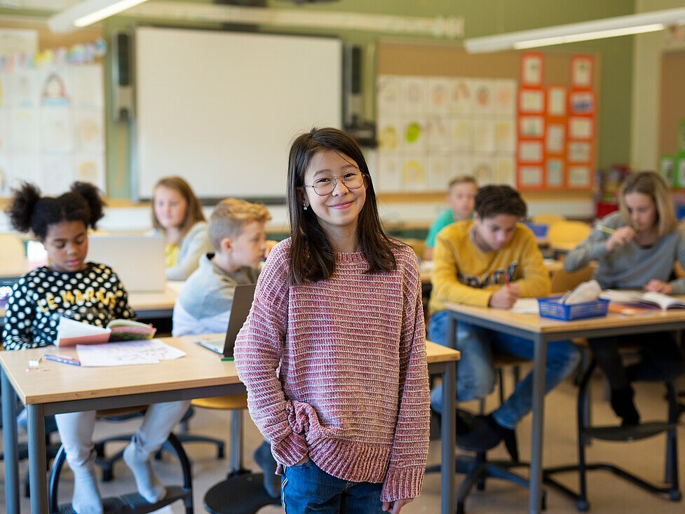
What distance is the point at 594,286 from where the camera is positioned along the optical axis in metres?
2.67

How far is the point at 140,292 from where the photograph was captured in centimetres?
308

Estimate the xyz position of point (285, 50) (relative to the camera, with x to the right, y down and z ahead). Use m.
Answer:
(-0.45, -1.60, 5.87)

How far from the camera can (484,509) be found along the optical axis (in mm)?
2812

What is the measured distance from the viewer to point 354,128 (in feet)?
20.0

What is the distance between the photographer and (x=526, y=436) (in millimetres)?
3582

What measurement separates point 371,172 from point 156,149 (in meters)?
1.71

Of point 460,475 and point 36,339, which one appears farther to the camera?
point 460,475

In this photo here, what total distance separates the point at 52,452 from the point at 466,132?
15.2ft

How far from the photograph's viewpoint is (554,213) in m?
6.91

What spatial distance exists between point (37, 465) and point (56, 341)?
52 centimetres

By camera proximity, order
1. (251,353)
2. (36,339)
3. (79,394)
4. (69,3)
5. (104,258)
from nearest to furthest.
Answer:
(251,353) < (79,394) < (36,339) < (104,258) < (69,3)

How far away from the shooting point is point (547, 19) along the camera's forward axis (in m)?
6.72

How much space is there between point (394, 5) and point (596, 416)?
379 centimetres

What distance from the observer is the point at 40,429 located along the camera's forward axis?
1748 mm

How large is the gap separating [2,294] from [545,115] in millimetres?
5315

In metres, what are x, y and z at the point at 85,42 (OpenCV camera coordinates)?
(-1.80, -1.50, 5.29)

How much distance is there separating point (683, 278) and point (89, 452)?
2.45 metres

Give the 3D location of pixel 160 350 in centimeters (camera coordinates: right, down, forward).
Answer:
(-52, 27, 217)

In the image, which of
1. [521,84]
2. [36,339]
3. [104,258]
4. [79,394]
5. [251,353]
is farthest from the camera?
[521,84]

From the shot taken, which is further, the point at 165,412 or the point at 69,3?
the point at 69,3

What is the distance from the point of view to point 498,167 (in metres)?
6.73

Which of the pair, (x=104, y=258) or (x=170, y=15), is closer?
(x=104, y=258)
